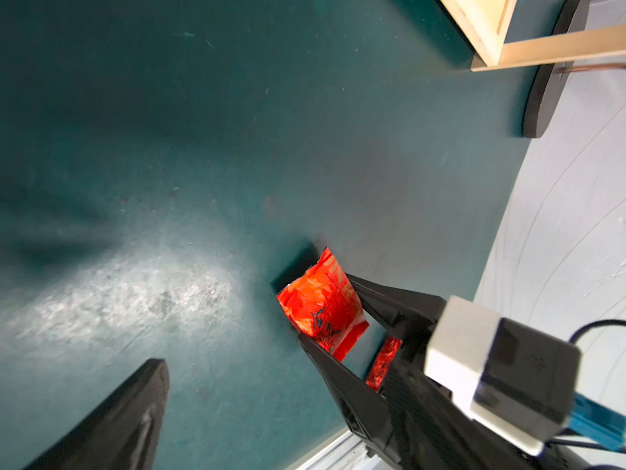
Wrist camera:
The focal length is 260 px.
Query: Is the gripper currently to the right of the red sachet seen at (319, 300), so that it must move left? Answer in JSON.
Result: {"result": false}
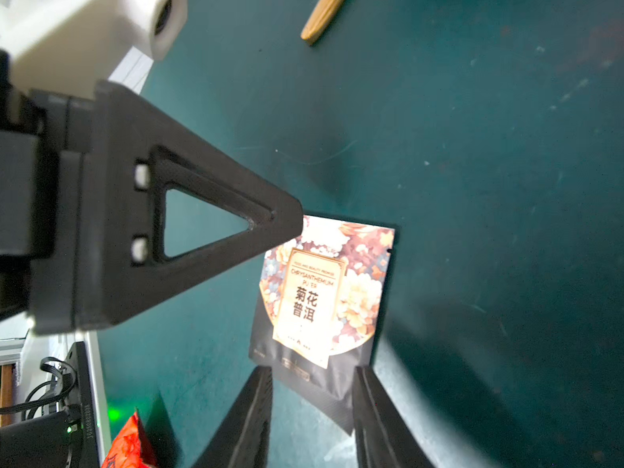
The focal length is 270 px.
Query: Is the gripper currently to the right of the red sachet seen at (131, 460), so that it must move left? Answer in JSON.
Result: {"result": true}
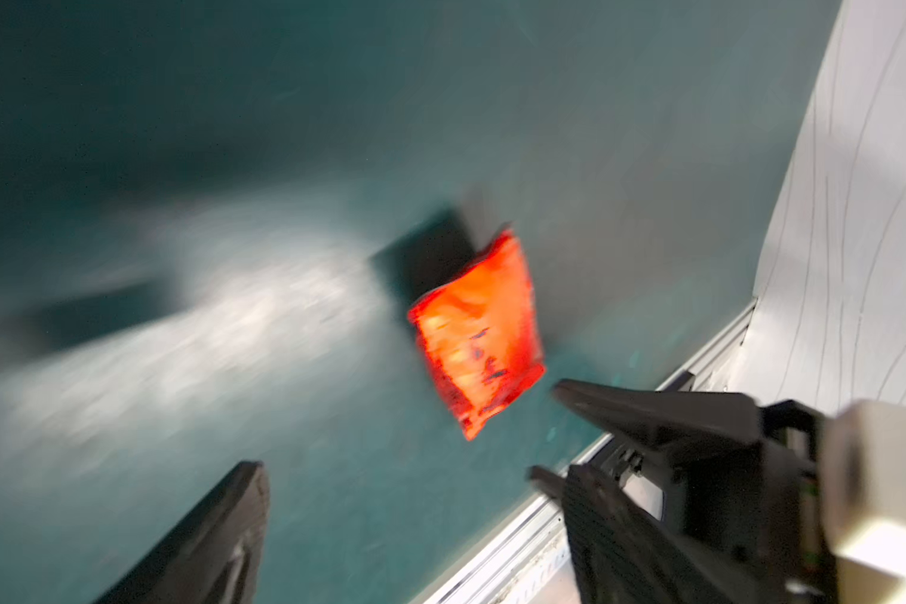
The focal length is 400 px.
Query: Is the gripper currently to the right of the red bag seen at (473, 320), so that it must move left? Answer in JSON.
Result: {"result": false}
